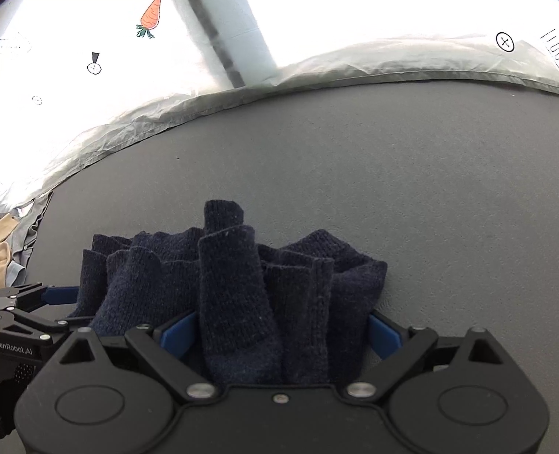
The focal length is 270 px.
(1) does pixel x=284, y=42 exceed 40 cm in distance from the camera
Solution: No
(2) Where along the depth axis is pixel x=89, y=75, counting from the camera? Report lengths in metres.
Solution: Estimated at 0.30 m.
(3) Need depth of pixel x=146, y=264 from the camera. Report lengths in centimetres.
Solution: That's 13 cm.
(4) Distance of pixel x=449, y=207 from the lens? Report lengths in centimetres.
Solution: Pixel x=449, y=207 sits about 17 cm away.
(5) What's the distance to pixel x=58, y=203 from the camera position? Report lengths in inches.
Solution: Roughly 17 in.
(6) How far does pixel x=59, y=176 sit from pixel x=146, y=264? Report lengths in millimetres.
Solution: It's about 598 mm.
